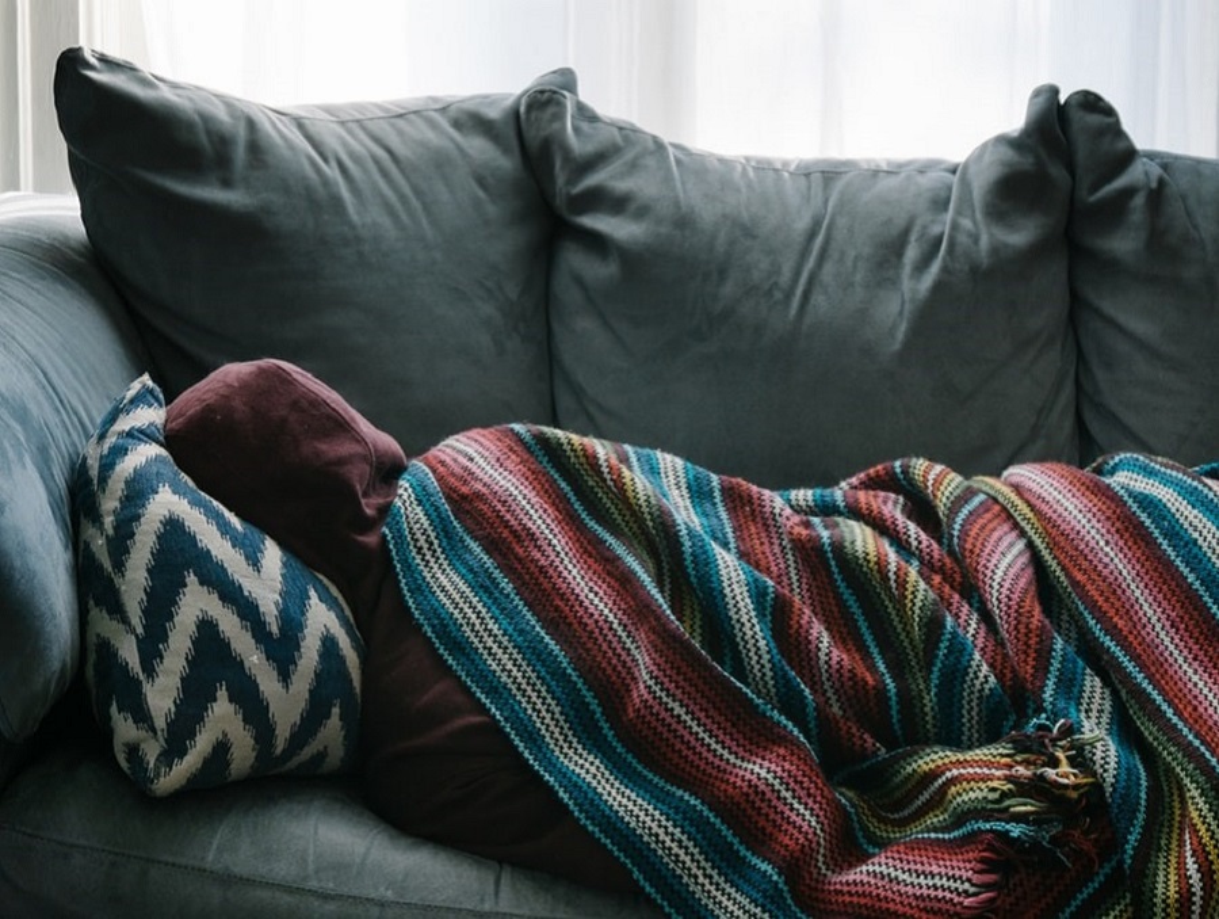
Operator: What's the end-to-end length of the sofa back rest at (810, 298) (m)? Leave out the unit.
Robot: 0.698
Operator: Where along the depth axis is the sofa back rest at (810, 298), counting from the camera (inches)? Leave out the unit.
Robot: 121.2
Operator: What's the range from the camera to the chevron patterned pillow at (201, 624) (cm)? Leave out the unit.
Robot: 234.5
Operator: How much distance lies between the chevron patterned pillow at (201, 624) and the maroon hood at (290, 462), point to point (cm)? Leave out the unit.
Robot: 23.0
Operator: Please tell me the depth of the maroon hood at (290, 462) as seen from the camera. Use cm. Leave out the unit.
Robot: 249.0
